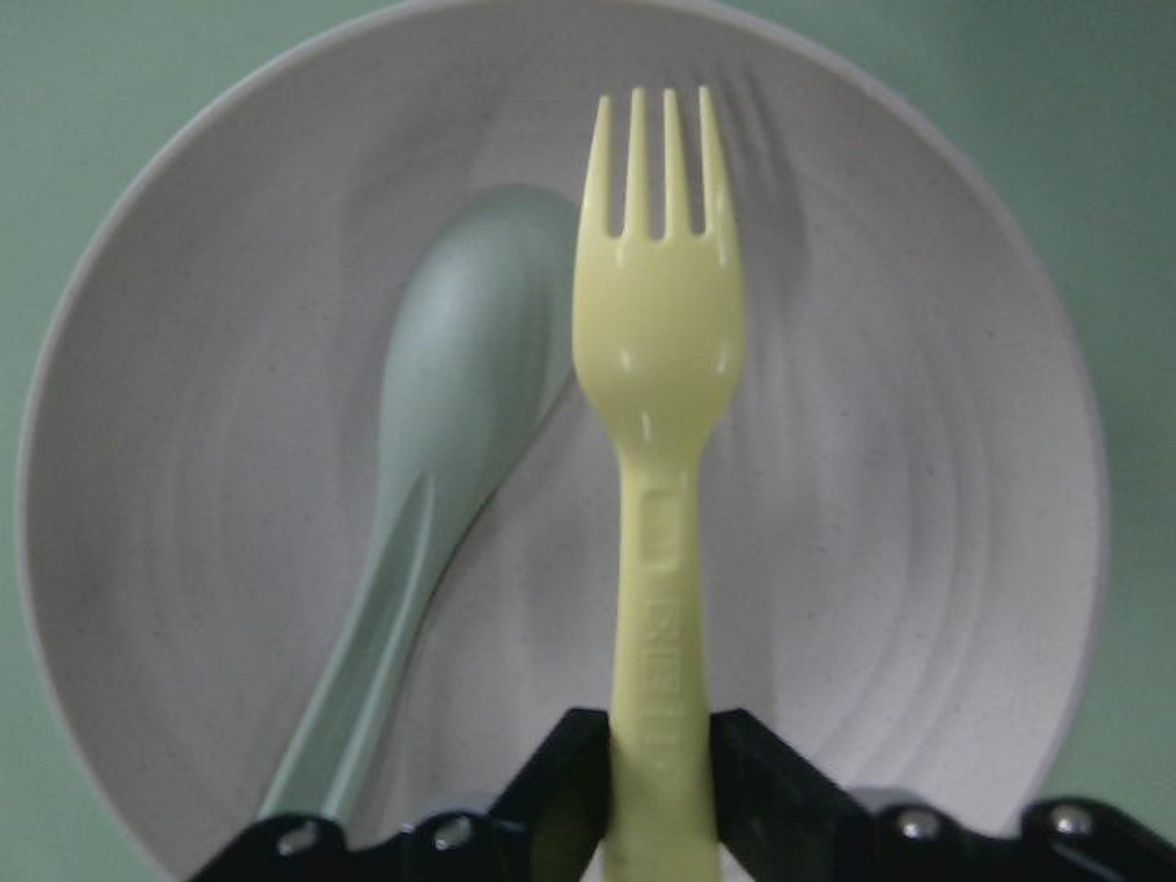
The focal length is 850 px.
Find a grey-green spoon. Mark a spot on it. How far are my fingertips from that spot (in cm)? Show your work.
Where the fingertips would meet: at (655, 751), depth ~ 16.0 cm
Grey-green spoon: at (467, 368), depth ~ 16.0 cm
Ahead = object depth - fingertip depth = 16.0 - 16.0 = 0.0 cm
Right of the fingertips ~ -3.5 cm
Down from the fingertips ~ -7.2 cm
Straight-line distance = sqrt(ahead**2 + right**2 + down**2) = sqrt(0.0**2 + (-3.5)**2 + (-7.2)**2) = 8.0 cm
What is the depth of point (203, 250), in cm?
16.1
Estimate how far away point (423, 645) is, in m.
0.178
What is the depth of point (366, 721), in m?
0.175
